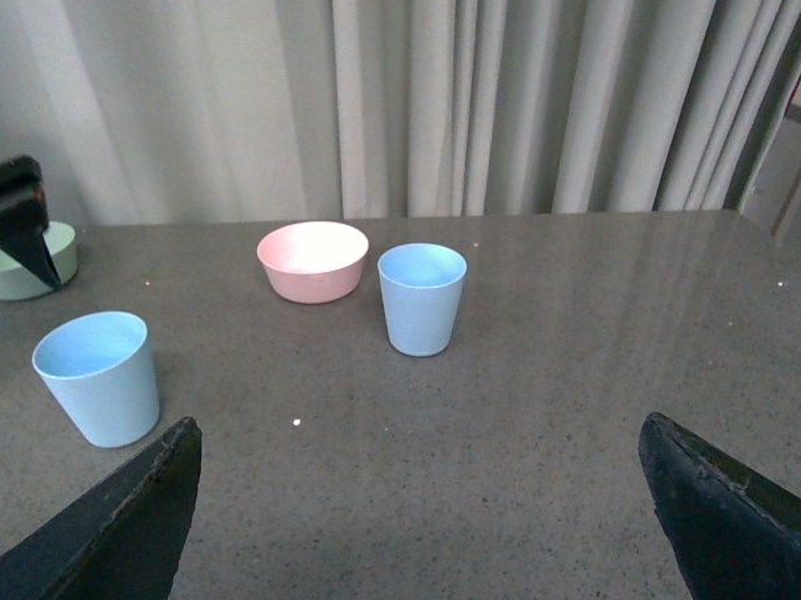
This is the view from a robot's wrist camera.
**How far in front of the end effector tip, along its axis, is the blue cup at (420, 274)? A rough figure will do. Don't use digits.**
thirty-eight centimetres

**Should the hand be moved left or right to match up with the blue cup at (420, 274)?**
right

